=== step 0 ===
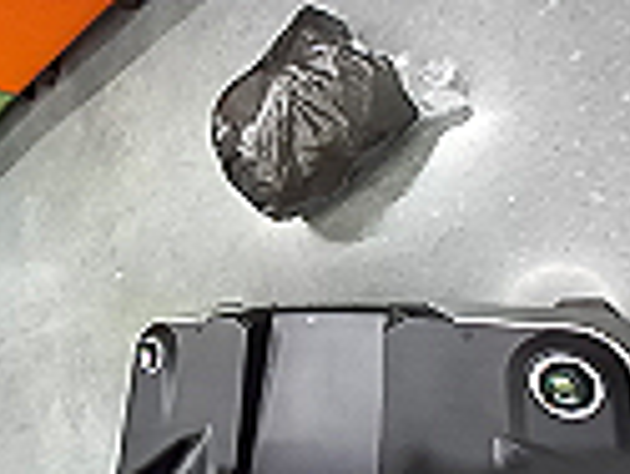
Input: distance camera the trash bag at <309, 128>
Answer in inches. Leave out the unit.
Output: 28
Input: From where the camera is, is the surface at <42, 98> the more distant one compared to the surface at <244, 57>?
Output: Yep.
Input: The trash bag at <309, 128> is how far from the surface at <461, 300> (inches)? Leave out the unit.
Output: 15
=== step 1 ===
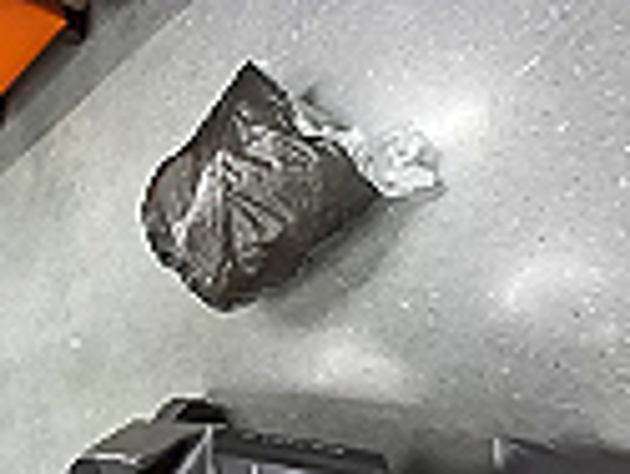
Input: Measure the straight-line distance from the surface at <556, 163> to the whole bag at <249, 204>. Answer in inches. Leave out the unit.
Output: 16
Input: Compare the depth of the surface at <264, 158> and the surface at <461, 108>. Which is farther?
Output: surface at <461, 108>
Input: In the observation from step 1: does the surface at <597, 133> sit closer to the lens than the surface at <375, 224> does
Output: Yep.
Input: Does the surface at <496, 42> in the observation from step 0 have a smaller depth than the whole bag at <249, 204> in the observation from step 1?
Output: Nope.
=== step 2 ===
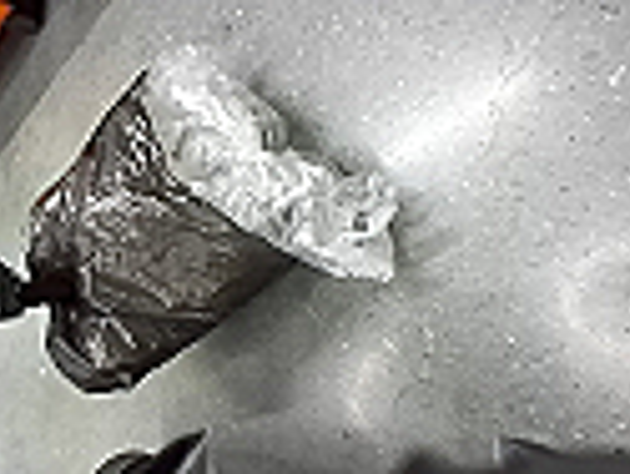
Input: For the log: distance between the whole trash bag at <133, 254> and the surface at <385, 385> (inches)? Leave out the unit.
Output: 12
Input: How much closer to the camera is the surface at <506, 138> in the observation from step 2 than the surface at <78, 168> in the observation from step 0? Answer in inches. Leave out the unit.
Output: 36
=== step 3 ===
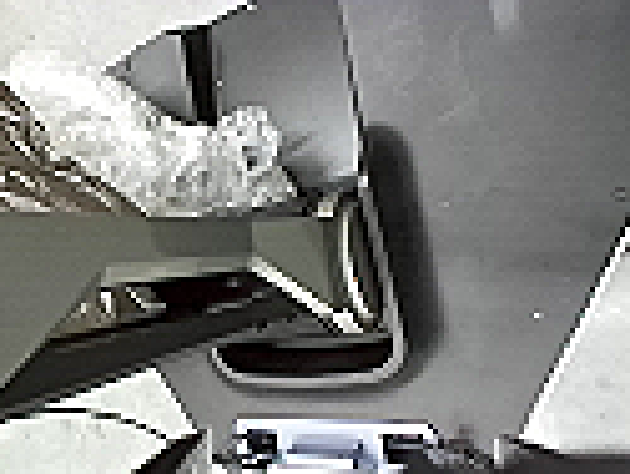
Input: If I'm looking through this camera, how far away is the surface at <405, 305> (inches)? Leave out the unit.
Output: 16
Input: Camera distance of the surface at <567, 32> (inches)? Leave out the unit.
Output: 14
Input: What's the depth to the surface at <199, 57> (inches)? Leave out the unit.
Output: 21
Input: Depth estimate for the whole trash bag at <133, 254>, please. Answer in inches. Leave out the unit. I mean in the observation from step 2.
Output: 18
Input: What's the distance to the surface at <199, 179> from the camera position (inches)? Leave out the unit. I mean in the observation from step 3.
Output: 15
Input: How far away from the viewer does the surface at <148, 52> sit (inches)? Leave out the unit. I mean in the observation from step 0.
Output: 49
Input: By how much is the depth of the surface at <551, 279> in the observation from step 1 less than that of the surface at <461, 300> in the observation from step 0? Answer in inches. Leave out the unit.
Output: 6
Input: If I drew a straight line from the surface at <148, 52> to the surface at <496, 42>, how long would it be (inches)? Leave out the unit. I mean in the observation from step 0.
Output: 36
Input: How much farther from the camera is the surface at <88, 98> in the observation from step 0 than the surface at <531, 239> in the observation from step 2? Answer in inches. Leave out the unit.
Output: 38
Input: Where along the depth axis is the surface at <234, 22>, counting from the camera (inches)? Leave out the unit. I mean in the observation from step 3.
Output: 22
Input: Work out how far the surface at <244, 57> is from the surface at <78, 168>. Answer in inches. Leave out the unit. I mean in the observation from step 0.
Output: 26
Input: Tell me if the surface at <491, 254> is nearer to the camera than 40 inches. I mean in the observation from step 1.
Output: Yep.
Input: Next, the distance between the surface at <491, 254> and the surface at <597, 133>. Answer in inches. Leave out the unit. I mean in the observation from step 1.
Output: 8
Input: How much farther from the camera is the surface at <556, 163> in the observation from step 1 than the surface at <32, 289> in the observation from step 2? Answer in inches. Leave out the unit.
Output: 4
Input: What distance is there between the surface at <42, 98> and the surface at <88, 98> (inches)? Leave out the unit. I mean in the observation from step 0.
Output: 11
